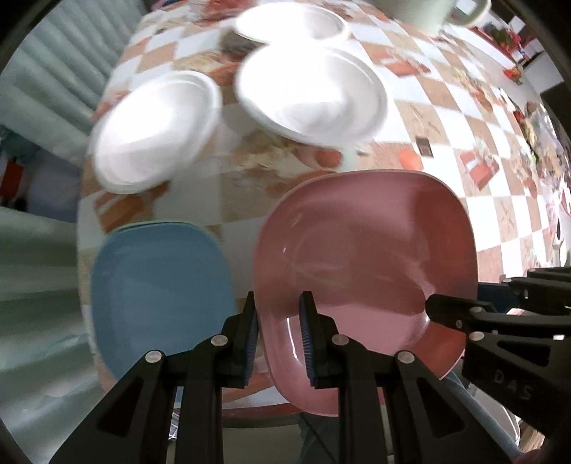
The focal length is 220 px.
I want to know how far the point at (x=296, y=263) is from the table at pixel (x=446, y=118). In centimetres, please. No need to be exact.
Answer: Looks like 28 cm.
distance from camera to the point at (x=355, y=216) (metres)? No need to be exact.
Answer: Close to 0.12 m.
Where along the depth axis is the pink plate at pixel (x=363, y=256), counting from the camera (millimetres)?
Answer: About 120 mm.
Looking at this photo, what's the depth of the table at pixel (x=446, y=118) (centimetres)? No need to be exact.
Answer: That's 19 cm.
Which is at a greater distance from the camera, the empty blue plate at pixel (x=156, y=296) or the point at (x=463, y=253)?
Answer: That would be the empty blue plate at pixel (x=156, y=296).
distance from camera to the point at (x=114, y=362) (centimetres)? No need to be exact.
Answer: Roughly 14 cm from the viewpoint.
